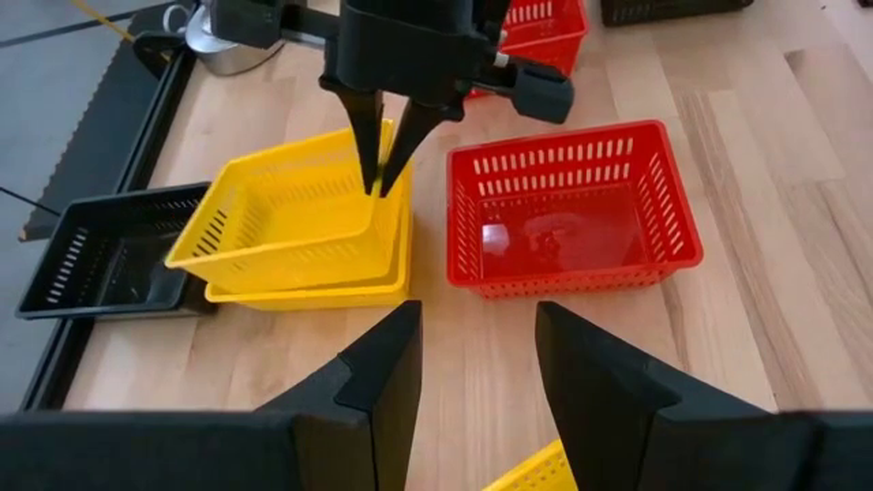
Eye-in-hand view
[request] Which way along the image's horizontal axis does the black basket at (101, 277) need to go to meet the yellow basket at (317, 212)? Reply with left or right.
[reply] right
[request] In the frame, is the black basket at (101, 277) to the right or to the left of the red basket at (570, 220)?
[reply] left
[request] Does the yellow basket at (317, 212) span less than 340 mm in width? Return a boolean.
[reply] true
